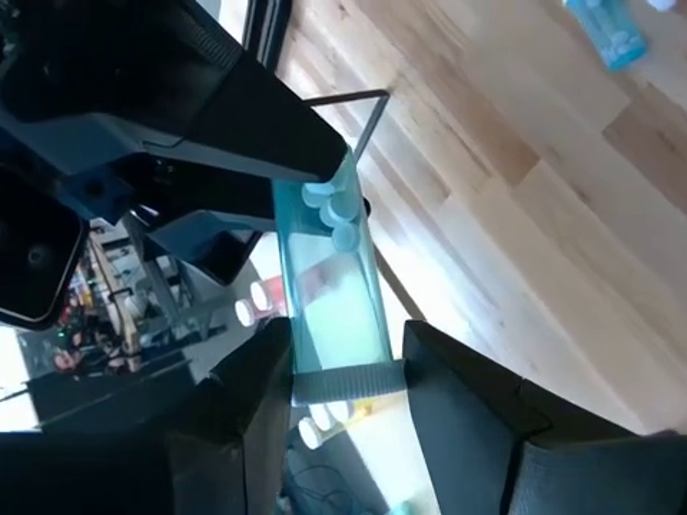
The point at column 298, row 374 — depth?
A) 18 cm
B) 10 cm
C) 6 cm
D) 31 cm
B)
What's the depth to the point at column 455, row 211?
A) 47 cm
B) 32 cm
A)
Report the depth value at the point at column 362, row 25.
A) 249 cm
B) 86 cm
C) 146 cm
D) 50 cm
D)
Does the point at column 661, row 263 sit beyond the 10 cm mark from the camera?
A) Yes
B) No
A)
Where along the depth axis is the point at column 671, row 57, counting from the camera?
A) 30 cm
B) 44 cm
A)
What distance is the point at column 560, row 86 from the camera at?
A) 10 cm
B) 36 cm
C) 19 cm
B)
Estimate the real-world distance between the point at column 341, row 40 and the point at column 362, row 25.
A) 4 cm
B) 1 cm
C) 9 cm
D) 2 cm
A)
